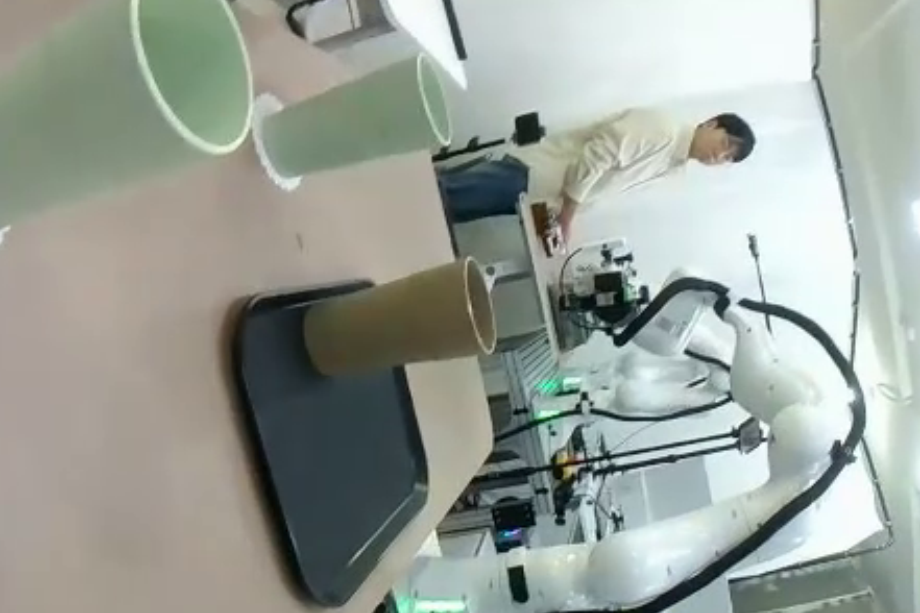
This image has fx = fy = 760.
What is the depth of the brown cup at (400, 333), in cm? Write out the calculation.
True size ≈ 6.9 cm
Edge pixels: (392, 283), (405, 363)
Apparent size = √((405 - 392)² + (363 - 283)²) = 81 px
Distance = focal length · true size / apparent size = 760 · 6.9 / 81 = 64.7 cm
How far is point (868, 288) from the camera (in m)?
4.02
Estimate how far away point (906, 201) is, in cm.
350.4
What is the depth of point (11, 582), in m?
0.29
